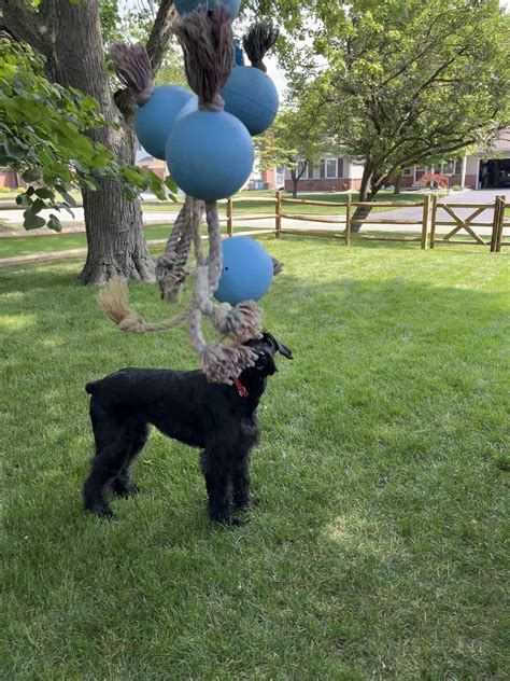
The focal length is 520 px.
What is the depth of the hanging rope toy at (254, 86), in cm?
149.5
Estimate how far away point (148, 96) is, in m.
1.46
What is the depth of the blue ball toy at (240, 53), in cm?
154.2
